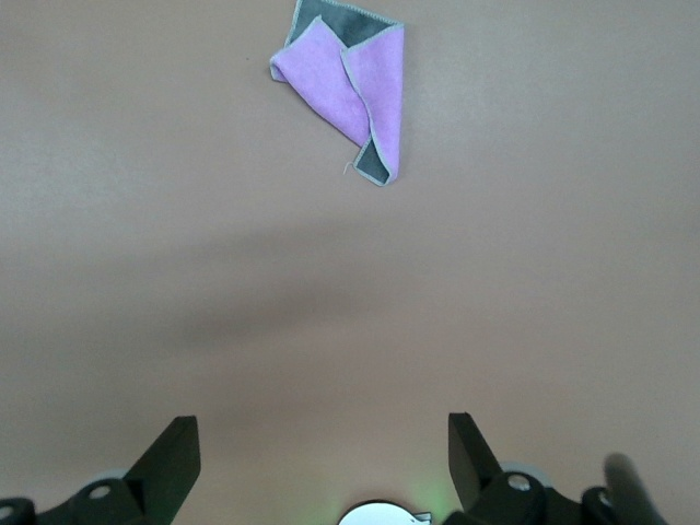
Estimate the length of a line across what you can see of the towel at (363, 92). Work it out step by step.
True size ≈ 13.5 cm
Opposite edges: (295, 90), (401, 94)
Apparent size = √((401 − 295)² + (94 − 90)²) = 106 px
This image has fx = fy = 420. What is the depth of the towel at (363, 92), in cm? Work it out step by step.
Depth = focal length × true size ÷ apparent size = 420 × 13.5 ÷ 106 = 53.5 cm
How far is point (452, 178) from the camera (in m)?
0.572
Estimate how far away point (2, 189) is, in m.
0.580
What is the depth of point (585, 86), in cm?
54.1
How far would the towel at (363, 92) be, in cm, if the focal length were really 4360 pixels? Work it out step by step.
Depth = focal length × true size ÷ apparent size = 4360 × 13.5 ÷ 106 = 555.3 cm
